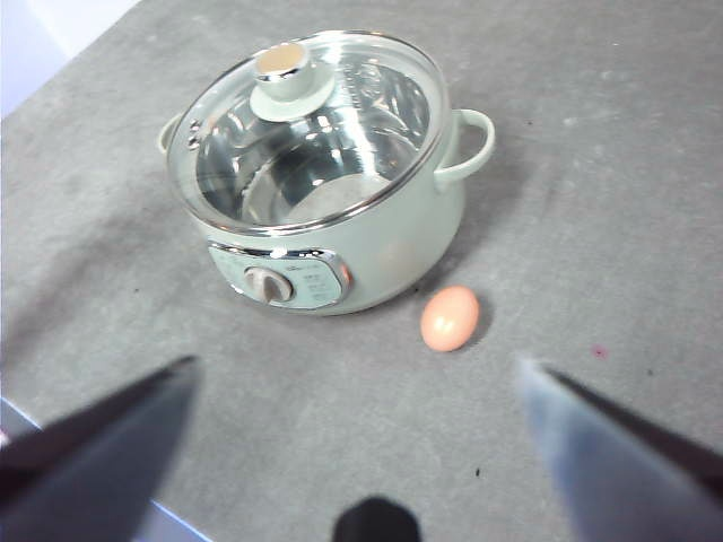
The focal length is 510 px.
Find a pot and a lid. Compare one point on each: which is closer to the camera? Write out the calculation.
Pot: at (318, 172), depth: about 53.4 cm
Lid: at (269, 117), depth: about 38.8 cm
Depths: 38.8 < 53.4
Closer to the camera: lid
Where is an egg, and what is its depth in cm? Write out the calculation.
Pixel: (450, 316)
Edges: (450, 287), (450, 350)
Size in the image = 350 - 287 = 63 px
Real size: about 5.1 cm
Distance from the camera = focal length * real size / size in the image = 510 * 5.1 / 63 = 41.3 cm
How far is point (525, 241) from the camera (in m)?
0.470
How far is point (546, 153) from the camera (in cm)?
52.3
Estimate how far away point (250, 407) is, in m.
0.438
